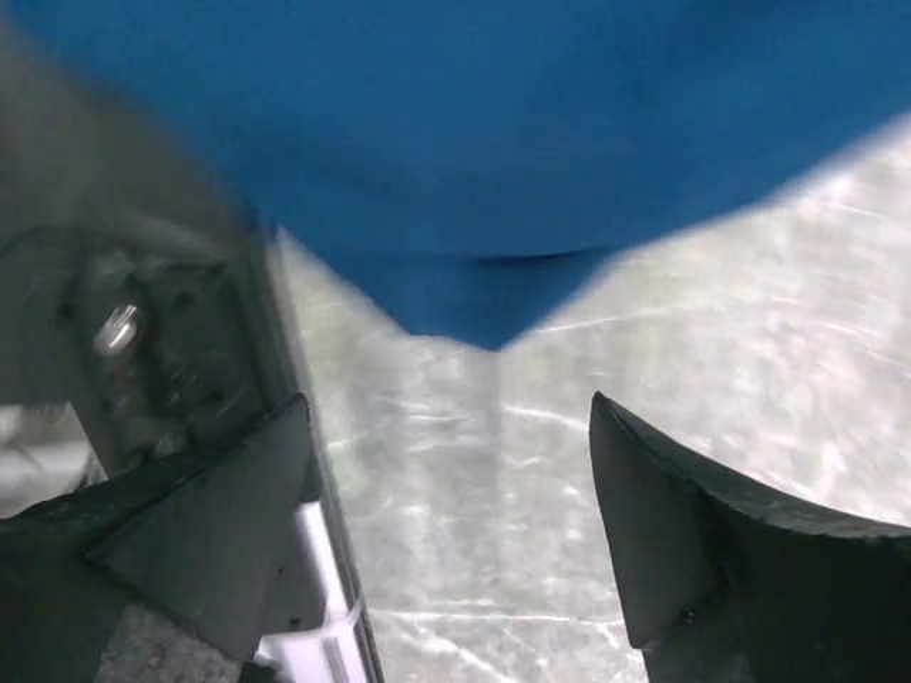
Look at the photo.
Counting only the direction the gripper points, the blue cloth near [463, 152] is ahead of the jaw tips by 8.6 cm.
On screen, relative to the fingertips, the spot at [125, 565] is lower.
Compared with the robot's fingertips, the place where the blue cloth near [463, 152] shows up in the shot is higher.
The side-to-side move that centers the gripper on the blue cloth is 0.3 cm to the right.
